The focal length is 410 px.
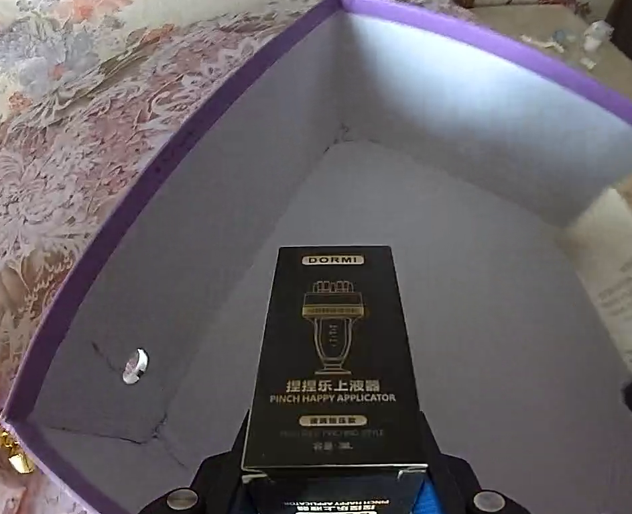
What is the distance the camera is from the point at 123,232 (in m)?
0.129

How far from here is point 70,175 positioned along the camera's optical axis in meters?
0.293

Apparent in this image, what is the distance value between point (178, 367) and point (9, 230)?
215 mm

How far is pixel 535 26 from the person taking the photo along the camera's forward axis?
748mm

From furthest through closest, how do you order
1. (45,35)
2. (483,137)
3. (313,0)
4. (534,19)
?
(534,19) > (45,35) > (313,0) > (483,137)

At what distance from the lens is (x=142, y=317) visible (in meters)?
0.158

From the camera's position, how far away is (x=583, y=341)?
0.671 feet

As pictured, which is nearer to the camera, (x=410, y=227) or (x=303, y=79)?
(x=303, y=79)

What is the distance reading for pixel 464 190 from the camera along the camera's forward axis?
0.849ft

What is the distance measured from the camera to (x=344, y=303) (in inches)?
4.22

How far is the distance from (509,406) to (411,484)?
0.466ft

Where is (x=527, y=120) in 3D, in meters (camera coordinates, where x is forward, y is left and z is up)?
(0.193, -0.111, 0.077)

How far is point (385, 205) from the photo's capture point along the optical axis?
25.5cm

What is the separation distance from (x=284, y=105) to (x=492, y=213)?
14.8cm

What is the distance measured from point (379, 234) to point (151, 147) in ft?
0.609

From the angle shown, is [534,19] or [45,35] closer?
[45,35]

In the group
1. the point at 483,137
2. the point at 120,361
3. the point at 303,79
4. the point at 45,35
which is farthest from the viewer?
the point at 45,35

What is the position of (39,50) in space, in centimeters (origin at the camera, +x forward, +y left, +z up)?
(45.3, 40.5, 32.1)

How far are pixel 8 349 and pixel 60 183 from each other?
0.452 feet

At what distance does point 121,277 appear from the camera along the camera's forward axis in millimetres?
135

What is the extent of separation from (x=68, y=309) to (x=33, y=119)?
0.353 m

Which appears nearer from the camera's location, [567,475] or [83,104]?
[567,475]

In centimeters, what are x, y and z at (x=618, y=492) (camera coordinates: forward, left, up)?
(16.1, -17.5, -12.9)
